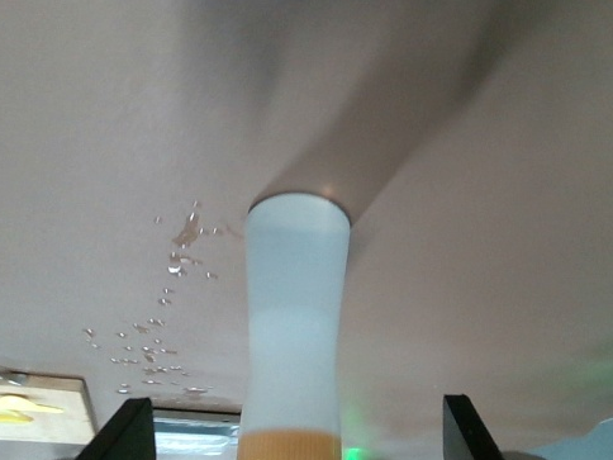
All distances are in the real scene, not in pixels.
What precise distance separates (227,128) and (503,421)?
2.450 feet

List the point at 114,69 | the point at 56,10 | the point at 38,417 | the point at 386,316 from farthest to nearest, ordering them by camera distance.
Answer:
the point at 38,417 > the point at 386,316 > the point at 114,69 > the point at 56,10

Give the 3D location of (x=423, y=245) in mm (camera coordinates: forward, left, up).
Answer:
(355, -86, -11)

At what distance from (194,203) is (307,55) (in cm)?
13.6

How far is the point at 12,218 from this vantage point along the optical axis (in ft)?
1.116

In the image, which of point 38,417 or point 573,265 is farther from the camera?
point 38,417

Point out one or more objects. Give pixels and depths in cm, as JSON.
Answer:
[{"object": "sauce", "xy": [294, 342], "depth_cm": 26.2}]

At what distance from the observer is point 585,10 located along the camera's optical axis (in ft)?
0.656

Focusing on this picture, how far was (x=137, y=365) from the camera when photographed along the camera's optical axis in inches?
22.94

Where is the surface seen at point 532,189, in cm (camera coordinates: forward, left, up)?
(29.9, -14.2, 2.5)

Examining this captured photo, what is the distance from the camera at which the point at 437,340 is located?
507 mm

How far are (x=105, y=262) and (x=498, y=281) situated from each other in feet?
1.033

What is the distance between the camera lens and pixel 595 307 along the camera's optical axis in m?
0.437

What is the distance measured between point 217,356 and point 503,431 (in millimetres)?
587

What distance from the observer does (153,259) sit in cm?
38.1

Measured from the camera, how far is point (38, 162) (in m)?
0.292

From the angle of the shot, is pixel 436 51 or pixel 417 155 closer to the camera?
pixel 436 51

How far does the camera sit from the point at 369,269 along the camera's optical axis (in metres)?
0.385
